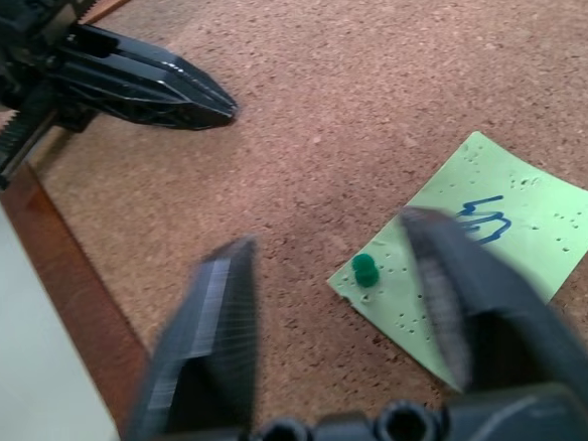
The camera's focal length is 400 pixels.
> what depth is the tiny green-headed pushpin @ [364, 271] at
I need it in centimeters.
12.4 centimeters.
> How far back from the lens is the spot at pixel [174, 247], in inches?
5.8 inches.
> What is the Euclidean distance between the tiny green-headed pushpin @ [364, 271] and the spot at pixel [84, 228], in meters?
0.115 meters.
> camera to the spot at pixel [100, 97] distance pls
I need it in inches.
6.4 inches.
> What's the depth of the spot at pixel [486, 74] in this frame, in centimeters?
16.3 centimeters.
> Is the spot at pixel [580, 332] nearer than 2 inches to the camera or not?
No.
